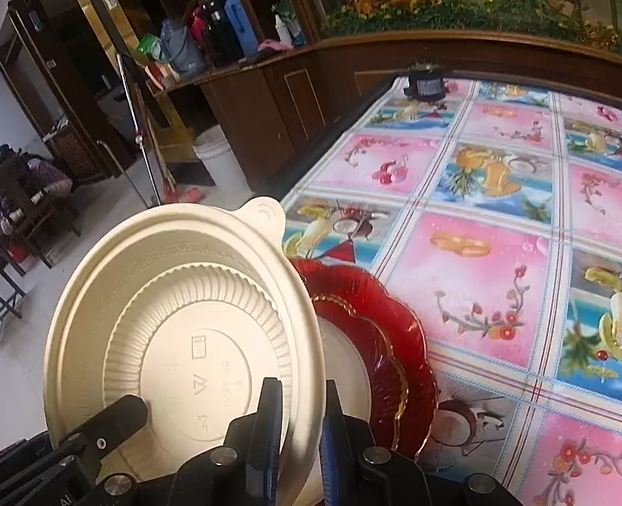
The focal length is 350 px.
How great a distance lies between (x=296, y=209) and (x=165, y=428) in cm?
27.6

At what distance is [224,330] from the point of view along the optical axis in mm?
155

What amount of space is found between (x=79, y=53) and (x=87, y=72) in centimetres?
35.5

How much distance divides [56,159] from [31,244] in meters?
1.90

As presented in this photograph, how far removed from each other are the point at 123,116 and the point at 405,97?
12.400 ft

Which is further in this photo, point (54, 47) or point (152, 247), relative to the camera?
point (54, 47)

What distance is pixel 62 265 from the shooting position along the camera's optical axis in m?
2.27

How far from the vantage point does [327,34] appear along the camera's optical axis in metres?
1.26

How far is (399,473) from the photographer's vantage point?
6.5cm

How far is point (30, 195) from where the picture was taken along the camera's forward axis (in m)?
2.19

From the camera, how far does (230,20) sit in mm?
1349

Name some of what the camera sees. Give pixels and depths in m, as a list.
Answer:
- red plate (399, 362): 0.188 m

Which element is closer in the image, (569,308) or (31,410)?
(569,308)

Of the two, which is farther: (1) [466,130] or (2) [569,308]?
(1) [466,130]

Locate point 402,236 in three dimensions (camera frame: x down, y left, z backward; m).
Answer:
(-0.016, -0.082, -0.304)

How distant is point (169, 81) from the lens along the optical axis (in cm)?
164.2

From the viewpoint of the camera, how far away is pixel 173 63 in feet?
4.90

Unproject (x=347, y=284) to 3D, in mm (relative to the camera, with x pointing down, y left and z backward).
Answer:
(21, -25, -231)
